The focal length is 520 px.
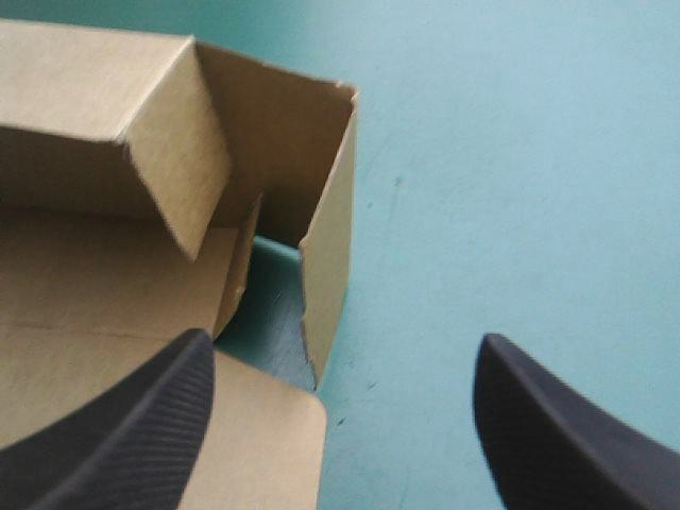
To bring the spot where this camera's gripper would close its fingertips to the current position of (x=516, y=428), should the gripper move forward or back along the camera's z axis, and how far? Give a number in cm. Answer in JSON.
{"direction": "back", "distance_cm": 2.6}

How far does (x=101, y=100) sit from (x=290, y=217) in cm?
16.7

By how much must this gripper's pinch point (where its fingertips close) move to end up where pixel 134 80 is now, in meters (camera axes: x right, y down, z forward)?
(-0.110, -0.112, 0.160)

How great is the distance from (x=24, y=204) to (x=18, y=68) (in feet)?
0.645

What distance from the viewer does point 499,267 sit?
44.1 centimetres

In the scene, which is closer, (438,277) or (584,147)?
(438,277)

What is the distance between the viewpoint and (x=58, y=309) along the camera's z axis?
414mm

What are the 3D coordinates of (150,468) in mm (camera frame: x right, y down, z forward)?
(-31, 39, 86)

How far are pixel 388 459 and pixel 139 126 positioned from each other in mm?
269

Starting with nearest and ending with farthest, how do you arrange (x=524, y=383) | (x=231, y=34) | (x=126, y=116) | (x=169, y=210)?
(x=524, y=383) → (x=126, y=116) → (x=169, y=210) → (x=231, y=34)

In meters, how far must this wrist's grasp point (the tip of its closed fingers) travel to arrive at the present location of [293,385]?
0.283

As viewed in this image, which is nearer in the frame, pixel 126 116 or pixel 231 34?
pixel 126 116

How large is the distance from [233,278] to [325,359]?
0.092 meters

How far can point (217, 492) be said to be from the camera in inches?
13.92

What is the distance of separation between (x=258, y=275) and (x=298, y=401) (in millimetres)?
107

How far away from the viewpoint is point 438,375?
39.5cm

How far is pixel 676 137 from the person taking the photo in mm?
517

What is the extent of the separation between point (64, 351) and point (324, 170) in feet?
0.793

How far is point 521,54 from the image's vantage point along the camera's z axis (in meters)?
0.569

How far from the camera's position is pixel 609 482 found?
0.066 meters

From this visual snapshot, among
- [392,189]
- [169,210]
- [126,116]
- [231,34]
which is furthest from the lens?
[231,34]

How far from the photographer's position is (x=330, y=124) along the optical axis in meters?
0.309

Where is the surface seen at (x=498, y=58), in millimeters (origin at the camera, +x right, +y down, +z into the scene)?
(171, -183, 565)

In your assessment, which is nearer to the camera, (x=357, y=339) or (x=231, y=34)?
(x=357, y=339)

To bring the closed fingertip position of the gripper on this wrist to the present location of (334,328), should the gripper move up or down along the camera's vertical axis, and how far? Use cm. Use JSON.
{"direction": "down", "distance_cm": 4.3}

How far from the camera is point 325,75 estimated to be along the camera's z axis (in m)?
0.547

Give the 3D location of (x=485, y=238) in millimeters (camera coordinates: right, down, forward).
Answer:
(127, 7, 454)
